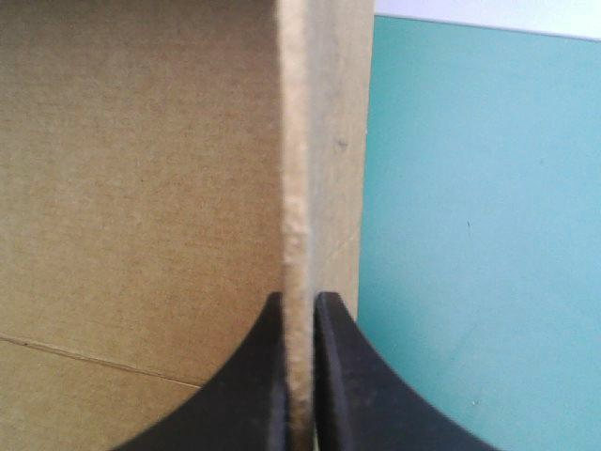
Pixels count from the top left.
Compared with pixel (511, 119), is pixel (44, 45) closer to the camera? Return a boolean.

True

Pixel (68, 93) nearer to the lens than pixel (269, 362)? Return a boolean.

False

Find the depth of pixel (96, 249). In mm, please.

~184 millimeters.

